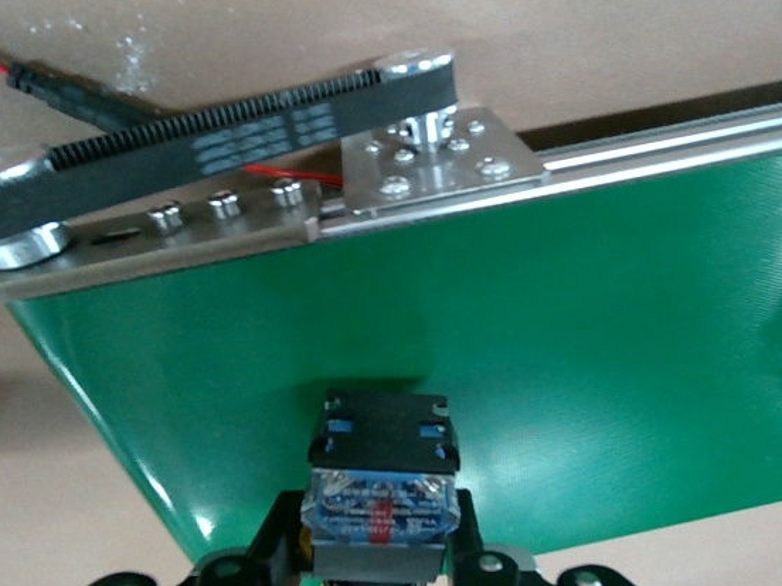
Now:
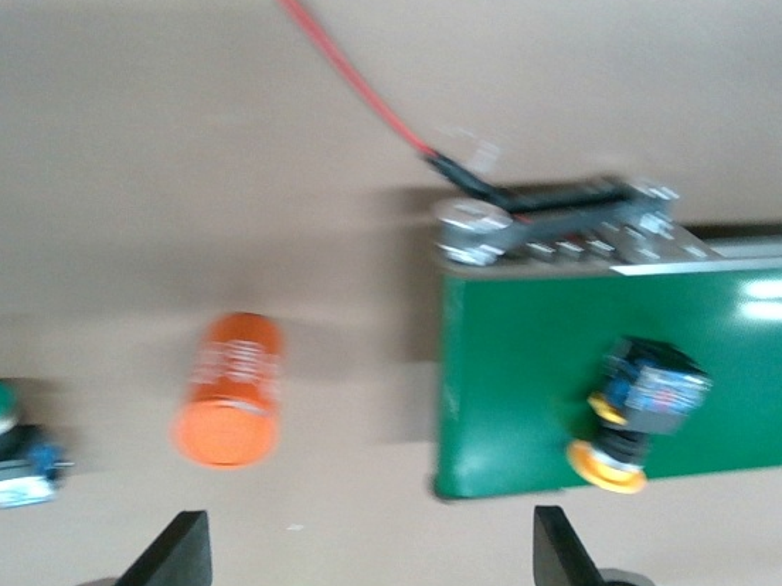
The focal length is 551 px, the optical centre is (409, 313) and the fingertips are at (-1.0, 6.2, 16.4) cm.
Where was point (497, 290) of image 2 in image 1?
[93, 307]
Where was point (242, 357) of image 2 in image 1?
out of view
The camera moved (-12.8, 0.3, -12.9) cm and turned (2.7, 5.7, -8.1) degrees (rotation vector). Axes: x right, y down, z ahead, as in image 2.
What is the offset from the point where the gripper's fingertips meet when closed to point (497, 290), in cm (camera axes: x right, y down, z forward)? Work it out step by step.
In image 1: (93, 307)
Lens distortion: small
With the camera's turn undone = (93, 307) rotated by (-2.7, -5.7, 8.1) degrees = (19, 282)
Disparity in x = 19 − 497 = -478 px
Pixels from centre = 19 − 409 = -390 px
Depth = (focal length × move right − pixels from centre × move ahead) / disparity = (551 × (-12.8) − (-390) × (-12.9)) / (-478) = (-7052.8 − 5031) / (-478) = -12083.8 / (-478) = 25.3 cm
Right of the camera = (x − centre x) × depth / focal length = (497 − 409) × 25.3 / 551 = 4.0 cm
Down from the camera = (y − centre y) × depth / focal length = (290 − 313) × 25.3 / 551 = -1.1 cm
Offset = (right, down, depth) − fingertips = (4.0, -1.1, 25.3) − (-1.0, 6.2, 16.4) = (5.0, -7.3, 8.9) cm
Would closing now pinch that exact spot? no
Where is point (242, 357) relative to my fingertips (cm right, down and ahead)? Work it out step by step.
In image 1: out of view, so can't triangulate
Depth by eye ≈ 28.5 cm
Right of the camera = (x − centre x) × depth / focal length = (242 − 409) × 28.5 / 551 = -8.6 cm
Down from the camera = (y − centre y) × depth / focal length = (357 − 313) × 28.5 / 551 = 2.3 cm
Offset = (right, down, depth) − fingertips = (-8.6, 2.3, 28.5) − (-1.0, 6.2, 16.4) = (-7.6, -3.9, 12.1) cm
Would closing now pinch that exact spot? no
